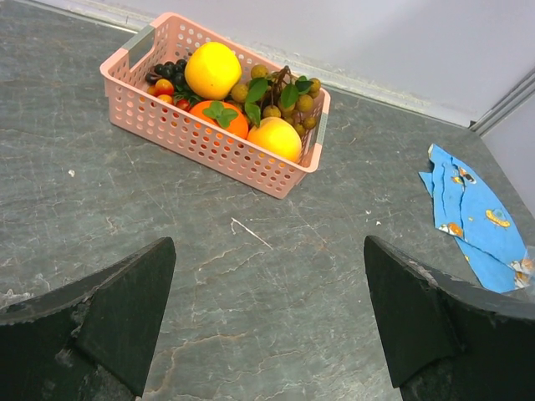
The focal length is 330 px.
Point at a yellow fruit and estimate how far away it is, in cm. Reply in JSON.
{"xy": [212, 71], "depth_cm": 45.9}
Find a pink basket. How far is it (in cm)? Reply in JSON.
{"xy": [171, 37], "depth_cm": 53.6}
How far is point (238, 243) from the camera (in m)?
0.42
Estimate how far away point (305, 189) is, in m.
0.52
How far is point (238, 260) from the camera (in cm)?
40.7
